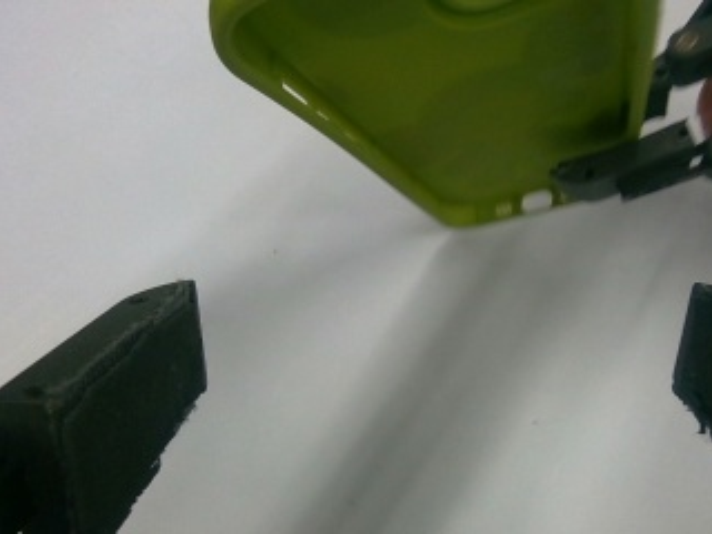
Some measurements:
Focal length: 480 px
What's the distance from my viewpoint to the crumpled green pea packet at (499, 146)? The camera can't see the crumpled green pea packet from here.
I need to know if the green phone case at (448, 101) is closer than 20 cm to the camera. yes
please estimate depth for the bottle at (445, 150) This photo doesn't show any bottle.
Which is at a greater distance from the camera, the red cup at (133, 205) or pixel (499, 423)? No red cup in view, so I can't say.
